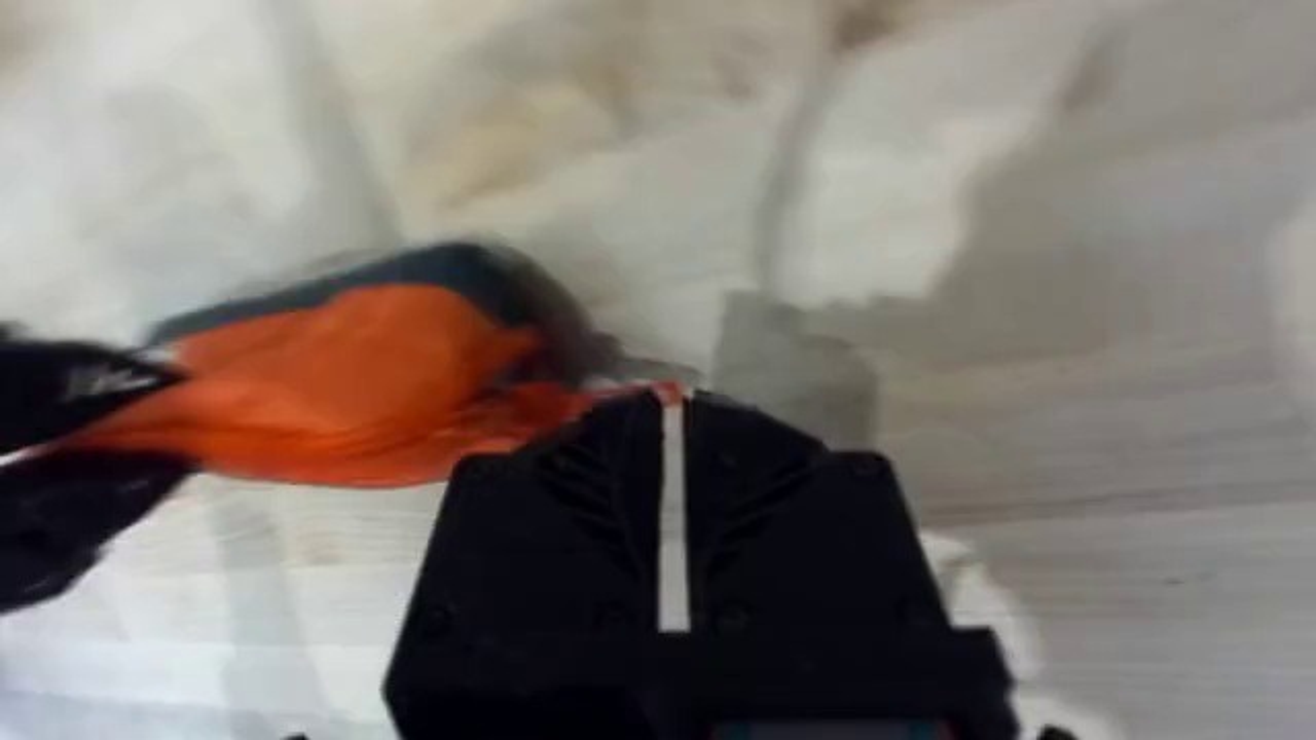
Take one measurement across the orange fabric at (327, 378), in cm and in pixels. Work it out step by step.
Real size: about 5.6 cm
Edges: (327, 305), (327, 484)
Size in pixels = 484 - 305 = 179 px
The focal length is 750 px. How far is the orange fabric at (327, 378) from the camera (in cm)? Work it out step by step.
Depth = focal length * real size / size in pixels = 750 * 5.6 / 179 = 23.5 cm
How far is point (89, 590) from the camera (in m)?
0.500
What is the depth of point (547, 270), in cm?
26.4
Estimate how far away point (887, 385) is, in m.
0.224
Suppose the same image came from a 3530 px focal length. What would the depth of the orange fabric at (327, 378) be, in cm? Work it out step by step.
Depth = focal length * real size / size in pixels = 3530 * 5.6 / 179 = 110.4 cm
